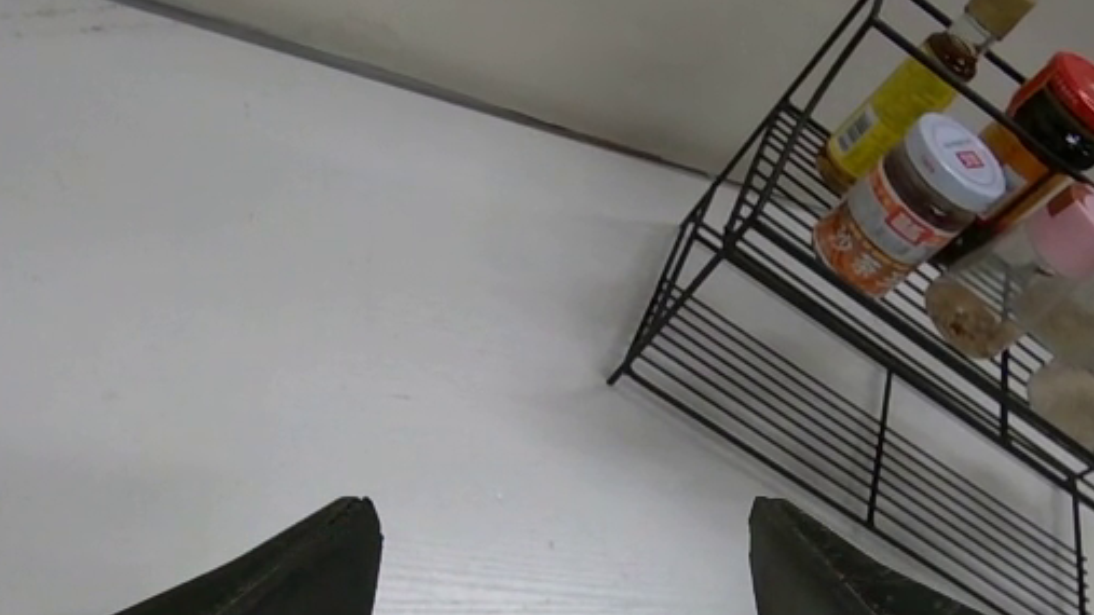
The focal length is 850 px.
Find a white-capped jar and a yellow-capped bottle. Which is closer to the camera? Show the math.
White-capped jar: pixel (931, 184), depth ≈ 44.1 cm
Yellow-capped bottle: pixel (913, 91), depth ≈ 50.3 cm
Depths: 44.1 < 50.3
Closer to the camera: white-capped jar
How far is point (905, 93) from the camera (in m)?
0.506
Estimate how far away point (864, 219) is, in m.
0.473
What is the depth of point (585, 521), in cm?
51.0
